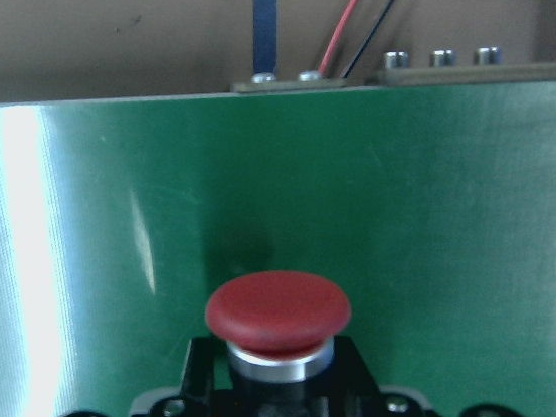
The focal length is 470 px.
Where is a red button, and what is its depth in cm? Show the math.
Pixel: (275, 313)
Opposite edges: (206, 314), (350, 314)
Size in the image = 350 - 206 = 144 px
True size ≈ 4.1 cm
Depth = focal length × true size / size in the image = 470 × 4.1 / 144 = 13.4 cm
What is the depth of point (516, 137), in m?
0.143
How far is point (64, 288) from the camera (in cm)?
15.7
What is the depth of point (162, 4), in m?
0.202
